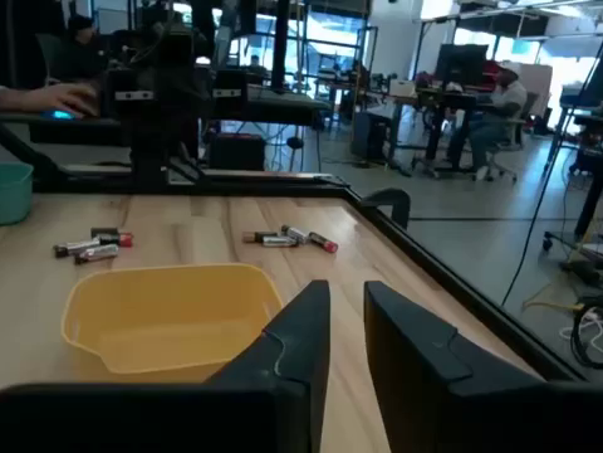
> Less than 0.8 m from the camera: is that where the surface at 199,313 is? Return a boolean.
true
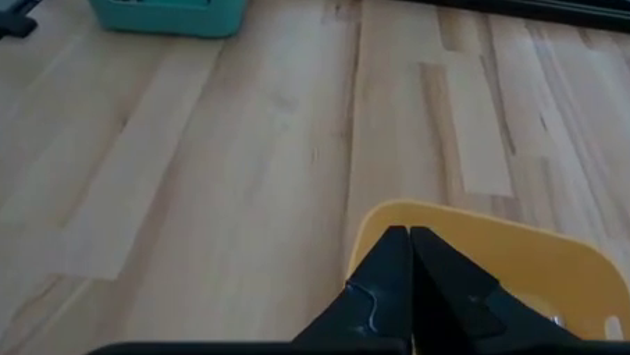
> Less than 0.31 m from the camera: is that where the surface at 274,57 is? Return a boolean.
false
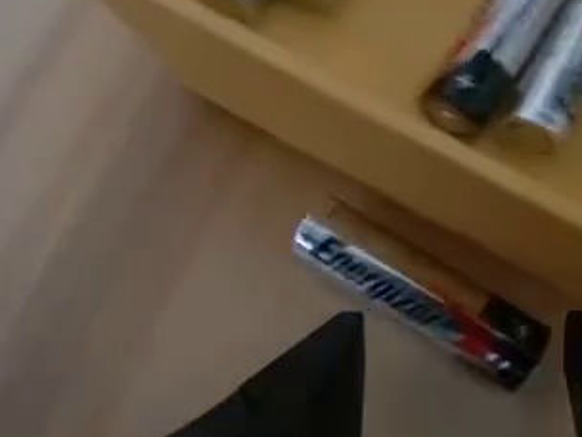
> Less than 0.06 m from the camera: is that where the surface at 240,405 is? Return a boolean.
false
